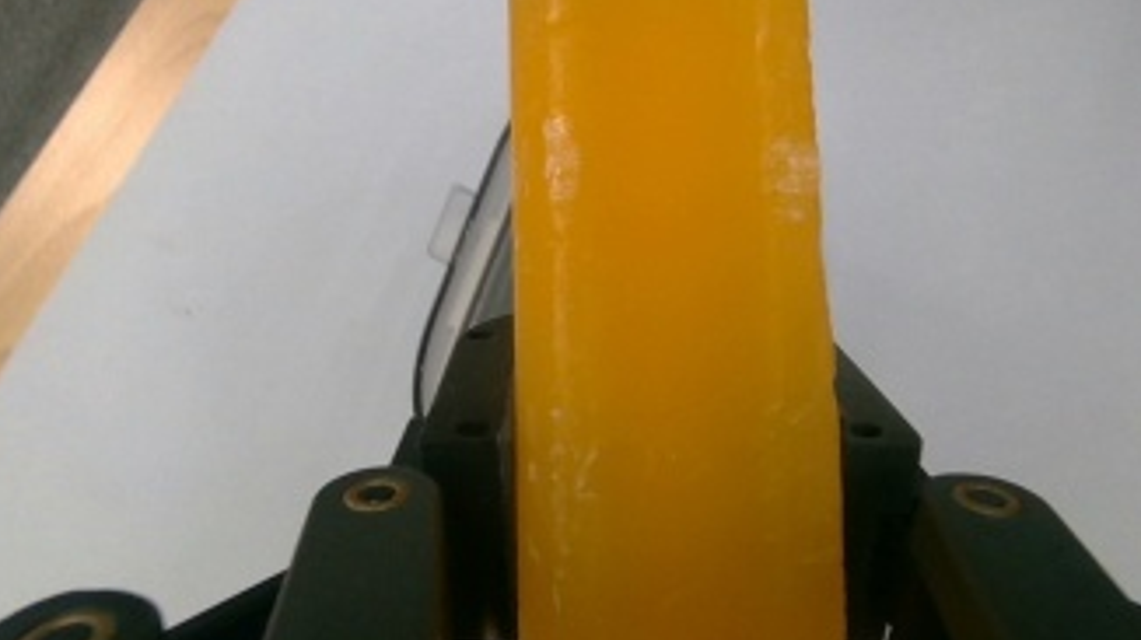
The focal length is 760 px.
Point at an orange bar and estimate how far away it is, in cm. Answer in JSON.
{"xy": [677, 445], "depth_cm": 7.5}
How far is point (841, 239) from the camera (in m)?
0.246
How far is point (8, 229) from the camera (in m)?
0.307
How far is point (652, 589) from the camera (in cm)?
7.4
